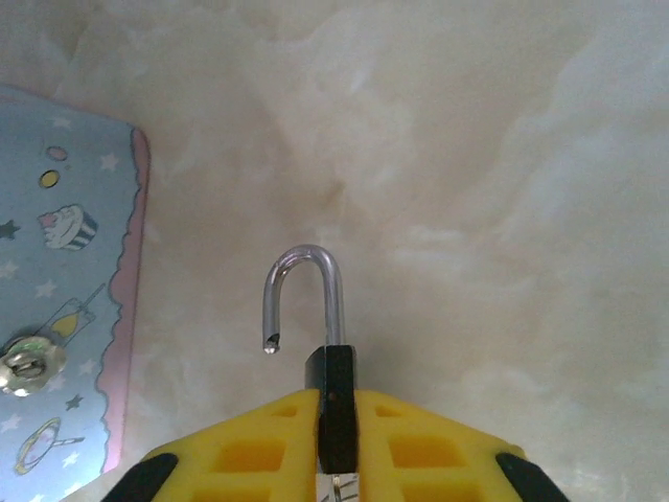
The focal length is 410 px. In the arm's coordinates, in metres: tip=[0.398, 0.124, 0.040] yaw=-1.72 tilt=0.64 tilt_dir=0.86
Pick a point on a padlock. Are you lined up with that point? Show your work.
Padlock: pixel (337, 392)
Going straight down, the gripper lands at: (390, 367)
Offset right in the picture ≈ 0.002 m
Offset up in the picture ≈ 0.006 m (as if seen from straight overhead; perspective puts the point's pixel below the landing spot)
Picture right, in the arm's axes = (cos(yaw), sin(yaw)) = (cos(-1.72), sin(-1.72)) = (-0.149, -0.989)
Picture up, in the arm's axes = (-sin(yaw), cos(yaw)) = (0.989, -0.149)
Move = offset right × picture right + offset up × picture up = 0.002 × (-0.149, -0.989) + 0.006 × (0.989, -0.149) = (0.006, -0.003) m
Goal = tip + move = (0.398, 0.124) + (0.006, -0.003) = (0.404, 0.121) m
Length of the move = √(0.006² + (-0.003)²) = 0.007 m
Lined up (within 0.02 m)? 0.007 < 0.02, so yes
